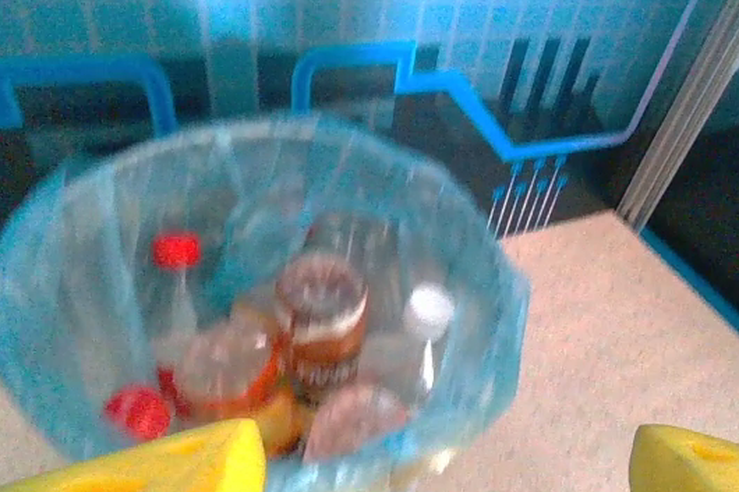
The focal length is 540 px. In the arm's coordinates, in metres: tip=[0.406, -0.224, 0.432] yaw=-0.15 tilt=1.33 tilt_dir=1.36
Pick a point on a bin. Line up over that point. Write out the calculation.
Bin: at (250, 183)
Where the gripper would land: below the picture
Gap right in the picture ≈ -0.111 m
Gap up in the picture ≈ 0.277 m
Picture right, in the arm's axes = (cos(yaw), sin(yaw)) = (cos(-0.15), sin(-0.15)) = (0.989, -0.149)
Picture up, in the arm's axes = (-sin(yaw), cos(yaw)) = (0.149, 0.989)
Move = gap right * picture right + gap up * picture up = -0.111 * (0.989, -0.149) + 0.277 * (0.149, 0.989) = (-0.069, 0.290) m
New position = tip + move = (0.406, -0.224) + (-0.069, 0.290) = (0.337, 0.066) m
Length of the move = sqrt((-0.069)^2 + 0.290^2) = 0.298 m
Lined up before the move (within 0.02 m)? 0.298 >= 0.02, so no
